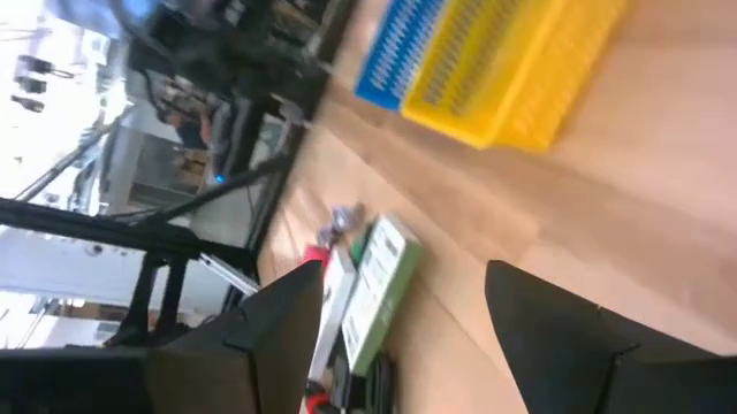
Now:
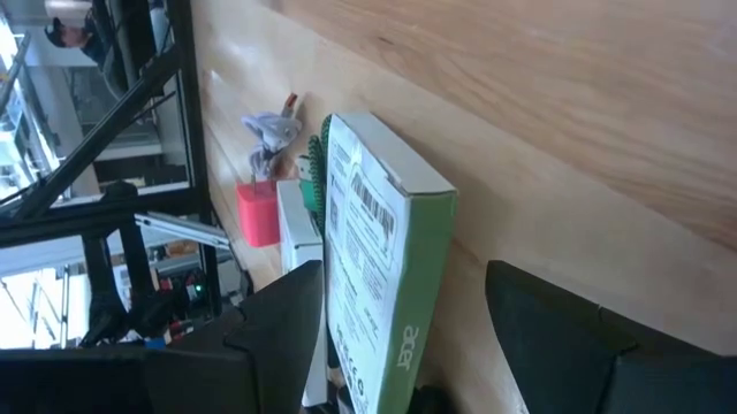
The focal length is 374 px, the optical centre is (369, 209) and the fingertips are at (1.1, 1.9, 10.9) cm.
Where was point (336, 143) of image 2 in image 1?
[380, 225]
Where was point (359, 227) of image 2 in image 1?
[383, 259]
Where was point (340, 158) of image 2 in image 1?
[381, 231]
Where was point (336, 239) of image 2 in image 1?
[366, 270]
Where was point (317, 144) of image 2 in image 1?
[369, 226]
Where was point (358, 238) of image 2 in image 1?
[381, 264]
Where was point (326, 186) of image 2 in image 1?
[367, 246]
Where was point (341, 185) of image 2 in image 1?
[378, 243]
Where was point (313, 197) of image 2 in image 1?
[357, 252]
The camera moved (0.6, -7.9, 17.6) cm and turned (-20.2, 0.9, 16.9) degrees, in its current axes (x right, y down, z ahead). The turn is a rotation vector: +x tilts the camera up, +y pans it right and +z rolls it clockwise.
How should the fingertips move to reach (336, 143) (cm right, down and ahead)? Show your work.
Match in image 1: (380, 225)
Lens distortion: small
With the camera's turn undone = (380, 225) rotated by (20.2, -0.9, -16.9) degrees = (359, 88)
Parallax in y = 88 − 143 = -55 px
Pixels from centre = 88 − 209 = -121 px
Depth = (focal length × move down − pixels from centre × move ahead) / parallax = (374 × (-7.9) − (-121) × 17.6) / (-55) = (-2954.6 − (-2129.6)) / (-55) = -825 / (-55) = 15.0 cm
Right of the camera = (x − centre x) × depth / focal length = (336 − 369) × 15.0 / 374 = -1.3 cm
Down from the camera = (y − centre y) × depth / focal length = (143 − 209) × 15.0 / 374 = -2.6 cm
From the fingertips = (right, down, depth) − fingertips = (-1.3, -2.6, 15.0) − (1.1, 1.9, 10.9) = (-2.4, -4.5, 4.1) cm
Between the fingers? no
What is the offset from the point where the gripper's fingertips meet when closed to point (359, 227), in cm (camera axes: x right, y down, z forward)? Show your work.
Match in image 1: (383, 259)
Lens distortion: small
With the camera's turn undone = (383, 259) rotated by (20.2, -0.9, -16.9) degrees = (372, 122)
Parallax in y = 122 − 227 = -105 px
Pixels from centre = 122 − 209 = -87 px
Depth = (focal length × move down − pixels from centre × move ahead) / parallax = (374 × (-7.9) − (-87) × 17.6) / (-105) = (-2954.6 − (-1531.2)) / (-105) = -1423.4 / (-105) = 13.6 cm
Right of the camera = (x − centre x) × depth / focal length = (359 − 369) × 13.6 / 374 = -0.4 cm
Down from the camera = (y − centre y) × depth / focal length = (227 − 209) × 13.6 / 374 = 0.7 cm
From the fingertips = (right, down, depth) − fingertips = (-0.4, 0.7, 13.6) − (1.1, 1.9, 10.9) = (-1.5, -1.2, 2.7) cm
Between the fingers? no
